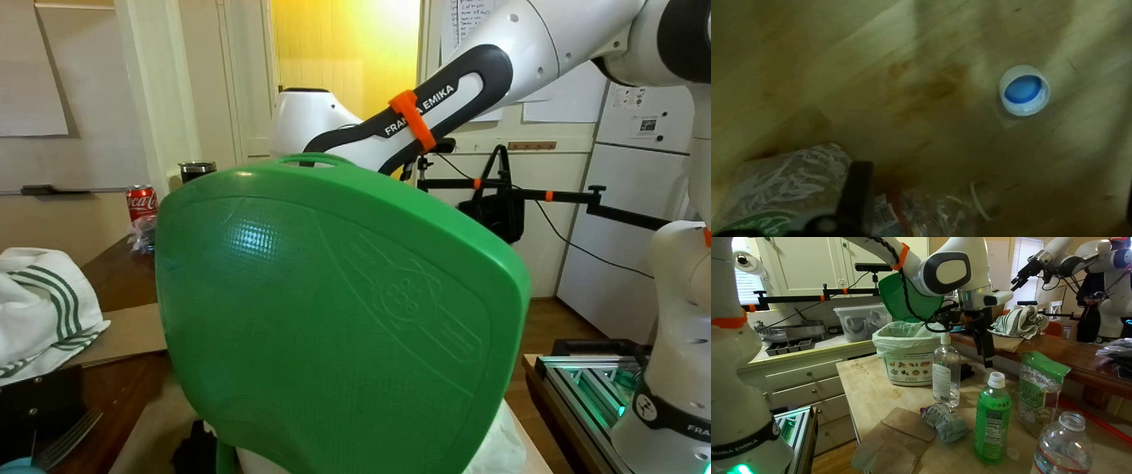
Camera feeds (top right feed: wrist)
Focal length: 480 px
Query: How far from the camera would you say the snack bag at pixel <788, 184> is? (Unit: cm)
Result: It's about 27.5cm away.
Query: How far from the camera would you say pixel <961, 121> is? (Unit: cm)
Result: It's about 32.7cm away.
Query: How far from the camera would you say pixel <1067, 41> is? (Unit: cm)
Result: It's about 30.2cm away.
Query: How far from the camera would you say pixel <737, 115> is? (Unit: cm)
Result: It's about 31.5cm away.
